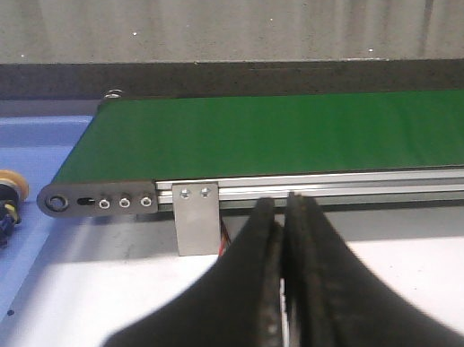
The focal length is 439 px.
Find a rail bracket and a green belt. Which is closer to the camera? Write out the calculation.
Rail bracket: pixel (198, 218), depth ~ 33.8 cm
Green belt: pixel (341, 131), depth ~ 39.6 cm
Depths: 33.8 < 39.6
Closer: rail bracket
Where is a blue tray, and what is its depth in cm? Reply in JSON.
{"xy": [40, 135], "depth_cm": 49.5}
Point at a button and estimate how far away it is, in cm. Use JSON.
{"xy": [10, 188], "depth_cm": 37.9}
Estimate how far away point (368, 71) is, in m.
0.512
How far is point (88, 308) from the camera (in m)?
0.306
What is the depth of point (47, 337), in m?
0.284
